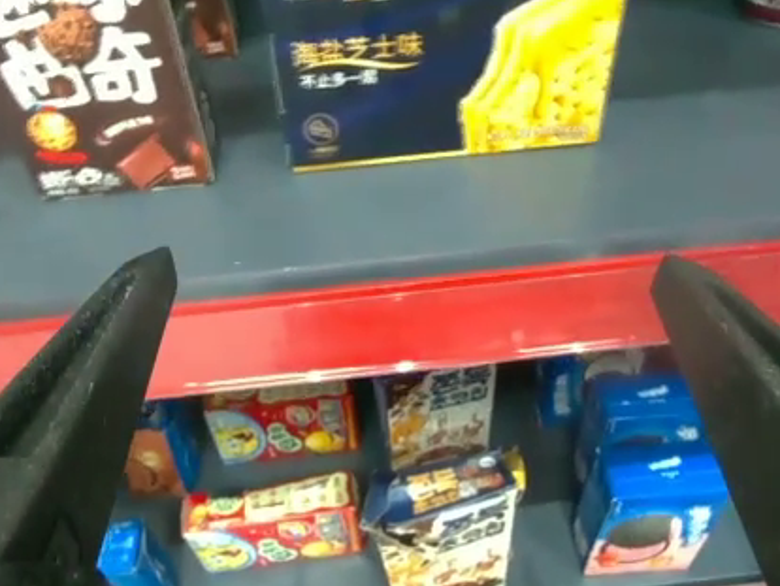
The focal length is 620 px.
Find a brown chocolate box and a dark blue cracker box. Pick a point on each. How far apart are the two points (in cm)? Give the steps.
Brown chocolate box: at (74, 74), depth: about 24.3 cm
Dark blue cracker box: at (441, 65), depth: about 27.3 cm
Offset across the image: about 15.1 cm
Depth offset = 27.3 - 24.3 = 3.0 cm
Straight-line distance = sqrt(offset across the image^2 + depth offset^2) = sqrt(15.1^2 + 3.0^2) = 15.4 cm
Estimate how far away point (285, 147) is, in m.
0.31
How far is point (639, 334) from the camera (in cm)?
25.3
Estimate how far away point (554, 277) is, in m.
0.25
